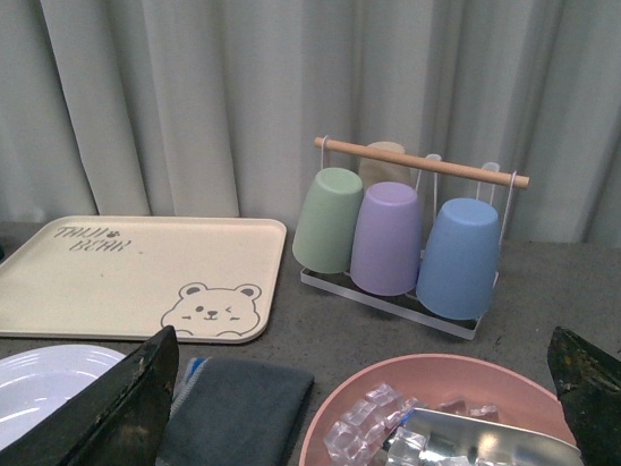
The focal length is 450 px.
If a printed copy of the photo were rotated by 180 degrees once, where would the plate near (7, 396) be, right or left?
Right
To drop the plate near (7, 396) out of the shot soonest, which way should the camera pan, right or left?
Right
